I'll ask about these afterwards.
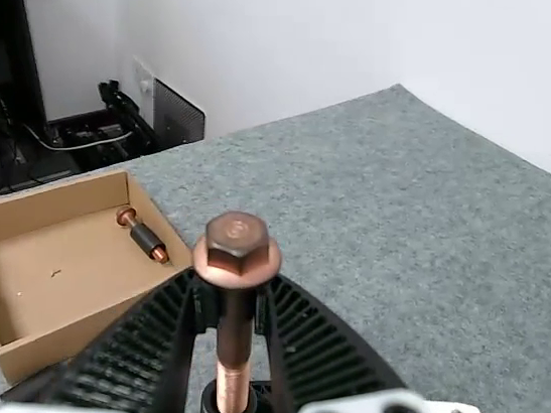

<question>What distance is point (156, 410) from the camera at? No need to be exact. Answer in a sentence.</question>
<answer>It's about 0.08 meters away.</answer>
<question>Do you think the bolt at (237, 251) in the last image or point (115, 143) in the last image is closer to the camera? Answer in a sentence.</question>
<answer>The bolt at (237, 251) in the last image is nearer the lens.</answer>
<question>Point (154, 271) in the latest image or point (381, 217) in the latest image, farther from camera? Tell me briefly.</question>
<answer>Farther: point (381, 217) in the latest image</answer>
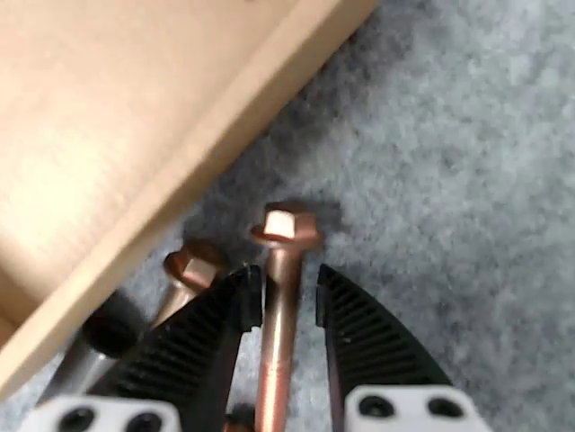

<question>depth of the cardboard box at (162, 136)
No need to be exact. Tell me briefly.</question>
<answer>Approximately 0.12 meters.</answer>
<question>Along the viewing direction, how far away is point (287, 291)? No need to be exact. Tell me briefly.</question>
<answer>Close to 0.12 meters.</answer>
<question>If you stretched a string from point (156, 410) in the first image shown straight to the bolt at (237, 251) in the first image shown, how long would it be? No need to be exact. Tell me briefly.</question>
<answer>Best guess: 0.04 meters.</answer>
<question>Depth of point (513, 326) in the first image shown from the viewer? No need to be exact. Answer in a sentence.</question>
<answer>Its depth is about 0.43 meters.</answer>
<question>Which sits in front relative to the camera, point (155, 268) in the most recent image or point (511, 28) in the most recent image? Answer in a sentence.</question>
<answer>That's point (511, 28) in the most recent image.</answer>
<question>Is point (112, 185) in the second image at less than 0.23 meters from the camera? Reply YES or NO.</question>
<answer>YES.</answer>
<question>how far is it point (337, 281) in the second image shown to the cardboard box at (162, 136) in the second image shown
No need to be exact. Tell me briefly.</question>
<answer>0.07 meters or so.</answer>
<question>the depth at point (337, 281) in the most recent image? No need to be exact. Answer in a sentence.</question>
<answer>It's 0.11 meters away.</answer>
